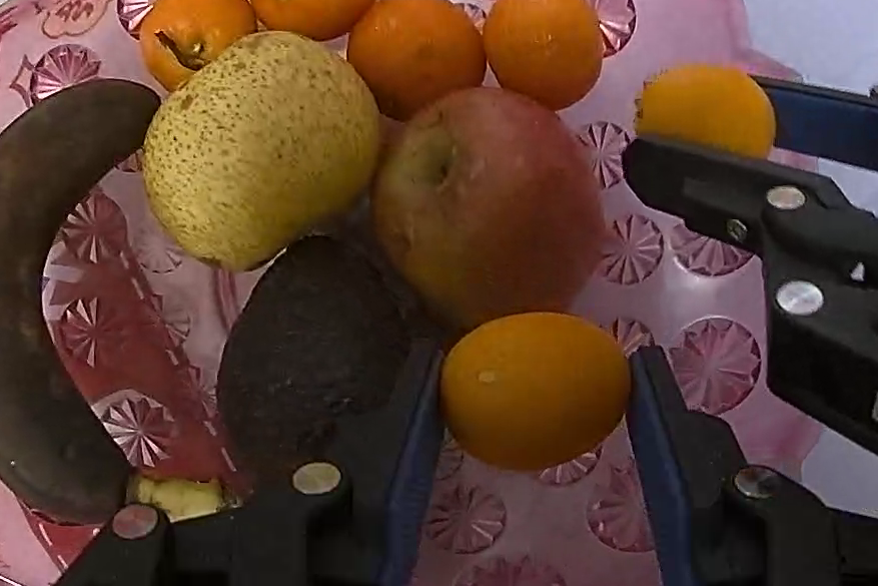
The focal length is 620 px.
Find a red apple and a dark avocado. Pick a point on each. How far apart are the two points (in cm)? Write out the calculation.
Red apple: at (487, 215), depth ≈ 15.3 cm
Dark avocado: at (310, 359), depth ≈ 13.5 cm
Gap in the image plane ≈ 5.2 cm
Depth gap = 15.3 − 13.5 = 1.8 cm
Straight-line distance = √(gap in the image plane² + depth gap²) = √(5.2² + 1.8²) = 5.5 cm
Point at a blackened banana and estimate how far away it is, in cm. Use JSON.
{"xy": [3, 303], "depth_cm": 10.8}
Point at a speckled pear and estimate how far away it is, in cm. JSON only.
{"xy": [262, 146], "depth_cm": 14.4}
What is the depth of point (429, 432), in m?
0.10
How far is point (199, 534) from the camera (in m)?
0.07
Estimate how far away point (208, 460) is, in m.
0.15
